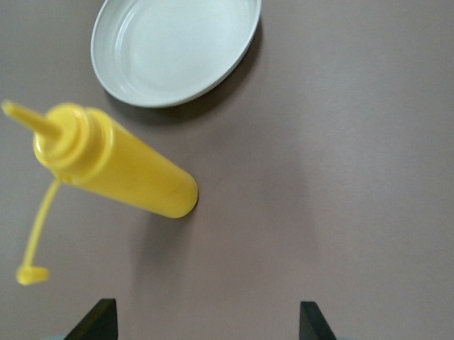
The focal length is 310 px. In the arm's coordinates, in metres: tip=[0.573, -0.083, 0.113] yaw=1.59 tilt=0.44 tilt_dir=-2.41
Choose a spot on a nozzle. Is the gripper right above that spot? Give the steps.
Nozzle: pixel (30, 118)
Going straight down, the gripper lands at: (257, 289)
Offset right in the image: about -0.077 m
Offset up in the image: about 0.094 m
Image right, in the arm's axes = (cos(yaw), sin(yaw)) = (cos(1.59), sin(1.59)) = (-0.019, 1.000)
Image up, in the arm's axes = (-sin(yaw), cos(yaw)) = (-1.000, -0.019)
Move = offset right * image right + offset up * image up = -0.077 * (-0.019, 1.000) + 0.094 * (-1.000, -0.019) = (-0.093, -0.079) m
New position = tip + move = (0.573, -0.083) + (-0.093, -0.079) = (0.480, -0.162) m
Distance to move = sqrt((-0.093)^2 + (-0.079)^2) = 0.122 m
Lined up (within 0.02 m)? 0.122 >= 0.02, so no
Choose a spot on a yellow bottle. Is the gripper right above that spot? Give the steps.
Yellow bottle: pixel (90, 153)
Going straight down, the gripper lands at: (257, 289)
Offset right in the image: about -0.060 m
Offset up in the image: about 0.083 m
Image right, in the arm's axes = (cos(yaw), sin(yaw)) = (cos(1.59), sin(1.59)) = (-0.019, 1.000)
Image up, in the arm's axes = (-sin(yaw), cos(yaw)) = (-1.000, -0.019)
Move = offset right * image right + offset up * image up = -0.060 * (-0.019, 1.000) + 0.083 * (-1.000, -0.019) = (-0.082, -0.062) m
New position = tip + move = (0.573, -0.083) + (-0.082, -0.062) = (0.491, -0.145) m
Distance to move = sqrt((-0.082)^2 + (-0.062)^2) = 0.103 m
Lined up (within 0.02 m)? 0.103 >= 0.02, so no
